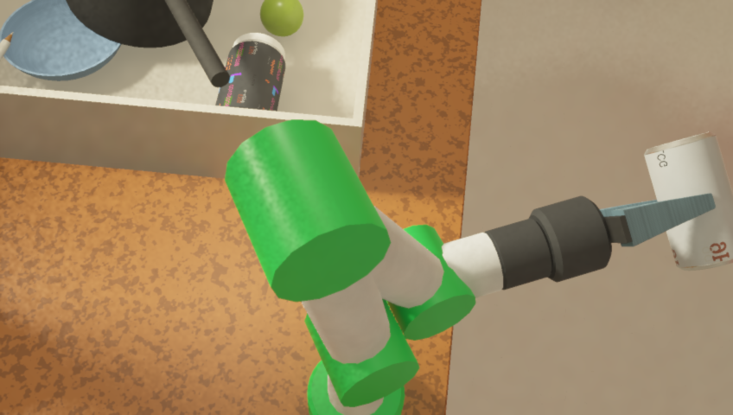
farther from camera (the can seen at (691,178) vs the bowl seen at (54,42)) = the bowl
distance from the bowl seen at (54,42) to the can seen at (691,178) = 819 millimeters
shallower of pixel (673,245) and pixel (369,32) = pixel (673,245)
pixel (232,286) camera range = 828 millimeters
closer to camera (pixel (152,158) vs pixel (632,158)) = pixel (152,158)
